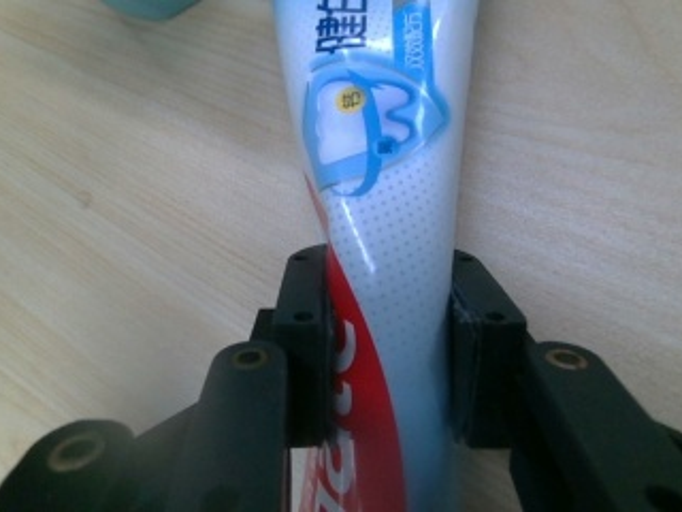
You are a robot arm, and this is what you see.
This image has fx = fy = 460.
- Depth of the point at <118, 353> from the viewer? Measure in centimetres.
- It's roughly 14.1 cm from the lens.
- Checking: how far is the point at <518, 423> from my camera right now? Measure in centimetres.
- Its depth is about 7.3 cm.
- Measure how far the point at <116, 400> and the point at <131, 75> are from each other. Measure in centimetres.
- Just about 10.4 cm.
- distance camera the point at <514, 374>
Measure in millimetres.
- Roughly 75 mm from the viewpoint.
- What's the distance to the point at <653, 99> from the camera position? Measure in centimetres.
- Approximately 10.5 cm.
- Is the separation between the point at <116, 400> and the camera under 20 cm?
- yes
